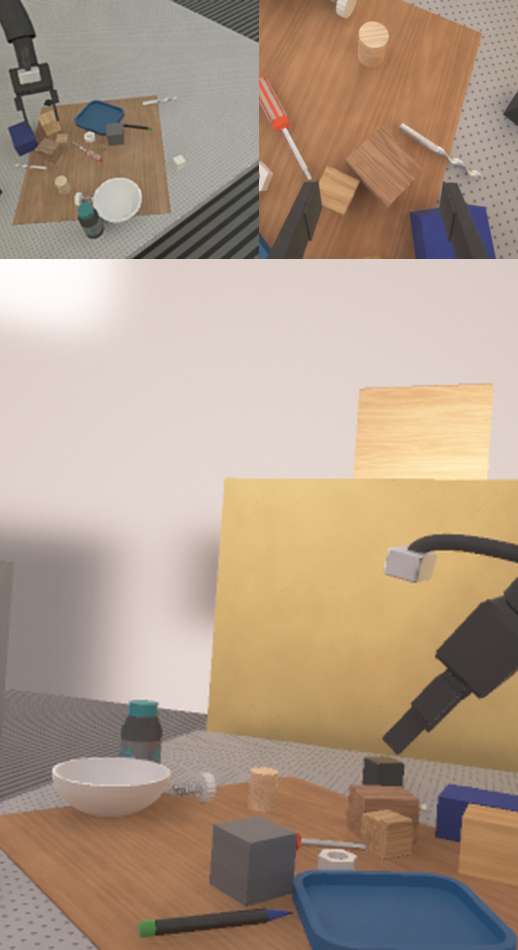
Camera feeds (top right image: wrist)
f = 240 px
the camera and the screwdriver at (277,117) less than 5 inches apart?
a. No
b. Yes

a.

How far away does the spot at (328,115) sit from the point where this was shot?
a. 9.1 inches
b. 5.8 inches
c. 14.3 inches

a.

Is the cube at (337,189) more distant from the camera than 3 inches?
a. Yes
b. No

a.

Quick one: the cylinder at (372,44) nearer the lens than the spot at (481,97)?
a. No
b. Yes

b.

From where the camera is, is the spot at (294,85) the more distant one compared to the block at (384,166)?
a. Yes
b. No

a.

